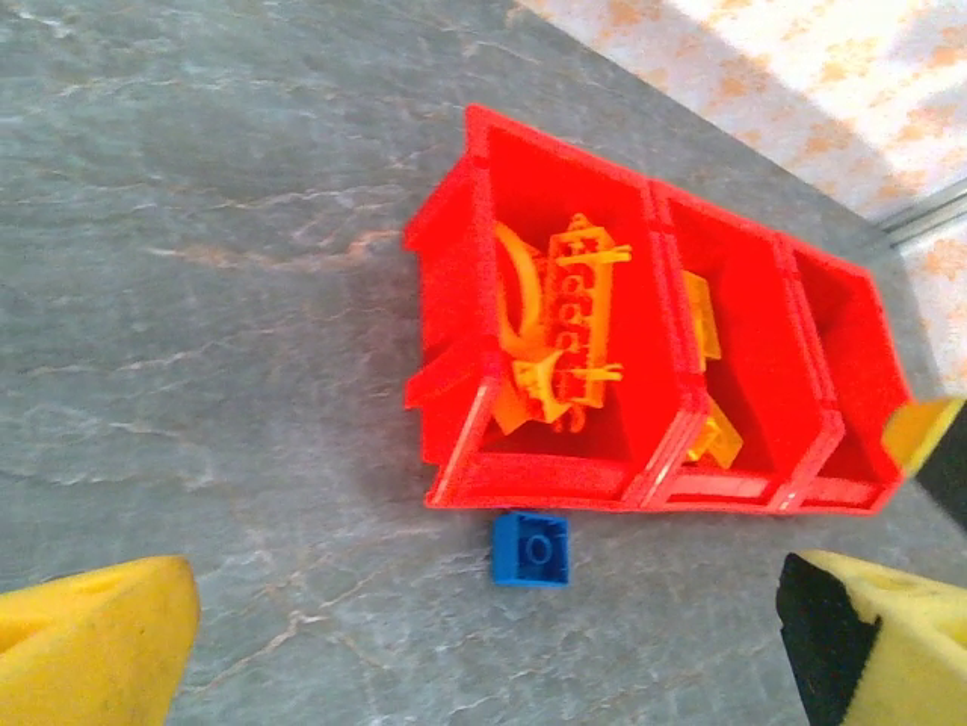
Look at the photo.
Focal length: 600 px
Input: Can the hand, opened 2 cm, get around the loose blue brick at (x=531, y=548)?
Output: Nope.
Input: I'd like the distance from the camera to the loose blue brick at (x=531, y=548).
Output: 289 mm.
